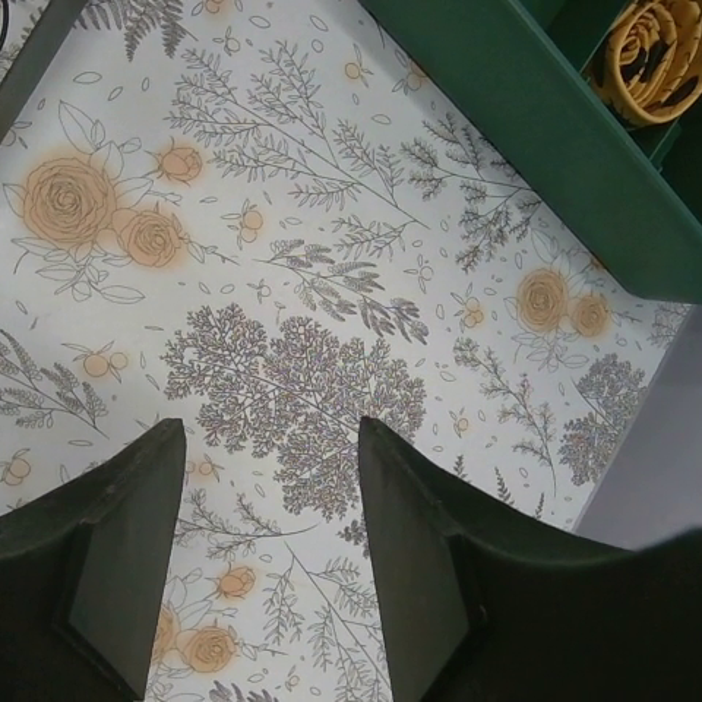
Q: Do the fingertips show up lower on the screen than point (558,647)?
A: No
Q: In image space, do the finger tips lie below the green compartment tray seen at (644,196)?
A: Yes
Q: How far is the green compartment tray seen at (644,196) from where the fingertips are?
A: About 24.7 cm
